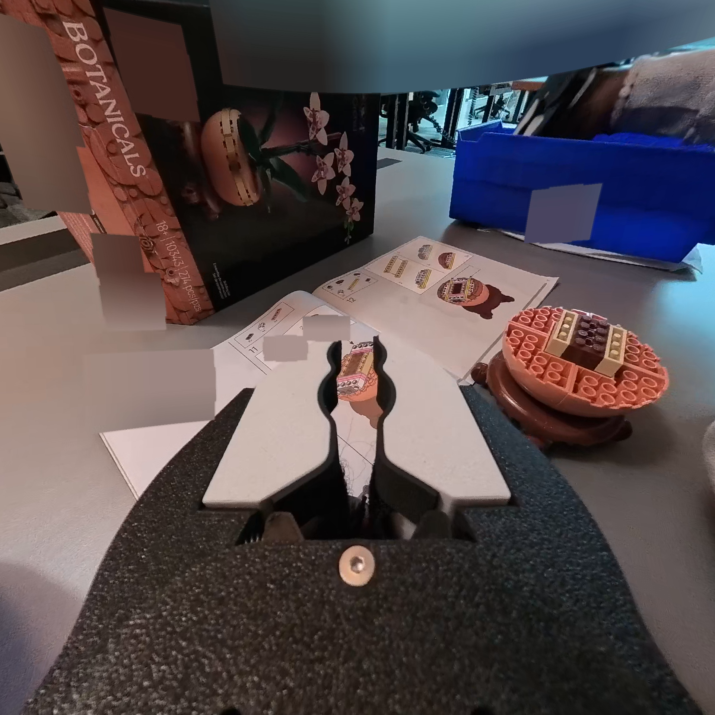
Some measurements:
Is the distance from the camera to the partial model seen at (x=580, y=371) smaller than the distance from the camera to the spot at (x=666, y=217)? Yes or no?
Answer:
Yes.
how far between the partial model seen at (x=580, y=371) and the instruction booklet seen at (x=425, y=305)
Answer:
About 15.3 cm.
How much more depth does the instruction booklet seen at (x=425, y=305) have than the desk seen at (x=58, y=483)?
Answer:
I'd say 12.5 cm.
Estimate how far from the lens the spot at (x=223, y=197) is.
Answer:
23.6 cm.
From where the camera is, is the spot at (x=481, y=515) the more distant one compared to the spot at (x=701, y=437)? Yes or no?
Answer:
No.
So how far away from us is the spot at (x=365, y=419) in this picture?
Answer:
About 19.5 cm.
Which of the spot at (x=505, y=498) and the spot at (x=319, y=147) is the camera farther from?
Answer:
The spot at (x=319, y=147), by depth.
